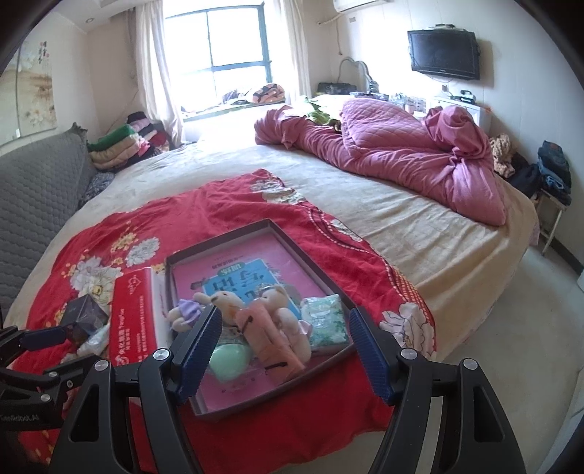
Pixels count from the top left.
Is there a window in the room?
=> Yes, there is a window with light curtains.
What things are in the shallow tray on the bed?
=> soft plush toys, a round pale green item, a blue printed packet, a pale green and white packet
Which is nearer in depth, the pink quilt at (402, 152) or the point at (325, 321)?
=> the point at (325, 321)
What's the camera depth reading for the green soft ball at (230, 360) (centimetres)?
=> roughly 21.7 centimeters
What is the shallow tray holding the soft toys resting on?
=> a red patterned cloth on the bed
